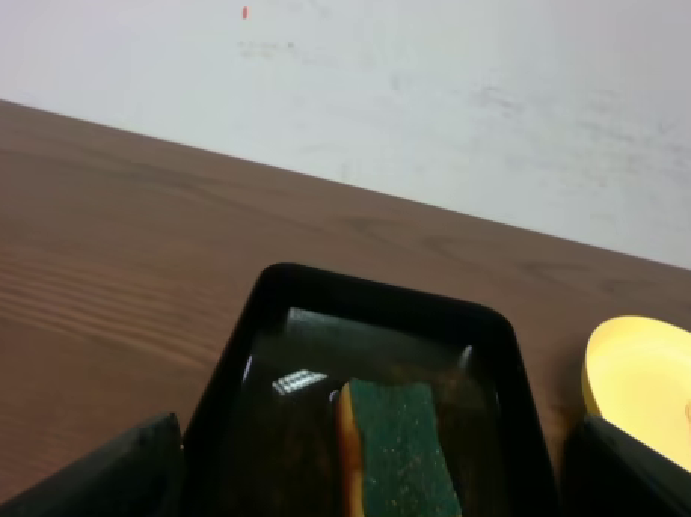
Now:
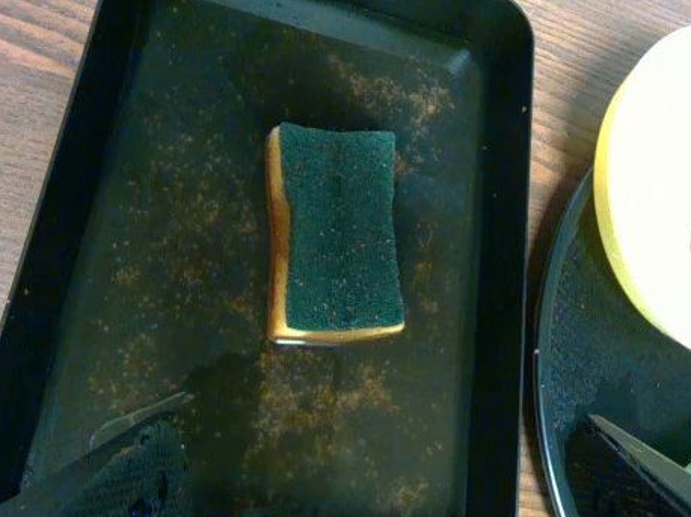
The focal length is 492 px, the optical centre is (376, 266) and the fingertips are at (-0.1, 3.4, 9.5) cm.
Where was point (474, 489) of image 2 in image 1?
out of view
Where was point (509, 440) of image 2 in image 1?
out of view
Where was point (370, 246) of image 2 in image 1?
[424, 458]
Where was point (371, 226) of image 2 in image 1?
[423, 445]
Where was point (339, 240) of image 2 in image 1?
[399, 458]
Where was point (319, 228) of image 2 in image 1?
[382, 447]
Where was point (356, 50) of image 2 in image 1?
[394, 350]
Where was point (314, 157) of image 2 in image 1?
[375, 401]
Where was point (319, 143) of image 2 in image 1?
[377, 392]
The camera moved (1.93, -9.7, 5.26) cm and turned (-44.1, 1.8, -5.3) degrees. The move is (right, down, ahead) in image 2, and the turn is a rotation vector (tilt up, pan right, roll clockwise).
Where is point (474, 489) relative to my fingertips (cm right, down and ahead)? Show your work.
Match in image 1: out of view, so can't triangulate
Depth ≈ 21.7 cm
Right of the camera = (x − centre x) × depth / focal length = (474 − 376) × 21.7 / 492 = 4.3 cm
Down from the camera = (y − centre y) × depth / focal length = (489 − 266) × 21.7 / 492 = 9.8 cm
From the fingertips = (right, down, depth) − fingertips = (4.3, 9.8, 21.7) − (-0.1, 3.4, 9.5) = (4.4, 6.4, 12.2) cm
Is that point where the fingertips would close? no
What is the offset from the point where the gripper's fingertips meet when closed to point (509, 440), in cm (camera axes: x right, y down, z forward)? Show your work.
Match in image 1: out of view, so can't triangulate
Depth ≈ 20.3 cm
Right of the camera = (x − centre x) × depth / focal length = (509 − 376) × 20.3 / 492 = 5.5 cm
Down from the camera = (y − centre y) × depth / focal length = (440 − 266) × 20.3 / 492 = 7.2 cm
From the fingertips = (right, down, depth) − fingertips = (5.5, 7.2, 20.3) − (-0.1, 3.4, 9.5) = (5.6, 3.8, 10.8) cm
Is that point where the fingertips would close? no
